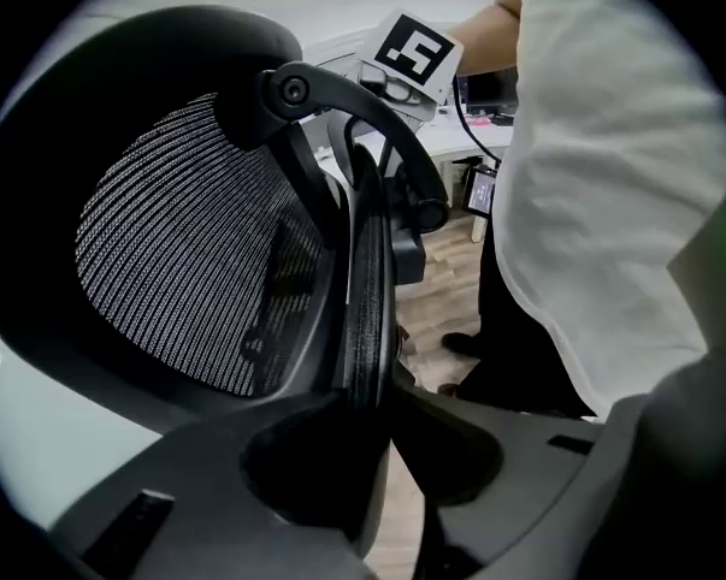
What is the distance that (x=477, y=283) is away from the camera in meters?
1.242

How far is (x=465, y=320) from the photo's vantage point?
1.137m

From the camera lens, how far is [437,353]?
1.090m

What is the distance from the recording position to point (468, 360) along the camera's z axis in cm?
100.2

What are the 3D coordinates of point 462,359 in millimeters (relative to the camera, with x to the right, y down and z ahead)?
(635, 439, 1020)

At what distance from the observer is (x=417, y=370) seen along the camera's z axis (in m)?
1.078

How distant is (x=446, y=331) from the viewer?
1143 millimetres

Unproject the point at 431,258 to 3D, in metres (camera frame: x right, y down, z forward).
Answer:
(0.587, -0.278, 1.491)

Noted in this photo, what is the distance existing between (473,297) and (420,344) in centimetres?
52.6

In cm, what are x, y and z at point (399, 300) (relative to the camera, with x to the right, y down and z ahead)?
(27.9, 7.8, 138.0)

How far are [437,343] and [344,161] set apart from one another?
3.868 ft

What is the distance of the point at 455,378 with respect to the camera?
975mm

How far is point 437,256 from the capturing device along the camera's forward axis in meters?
1.474

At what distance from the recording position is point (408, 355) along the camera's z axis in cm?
114.4
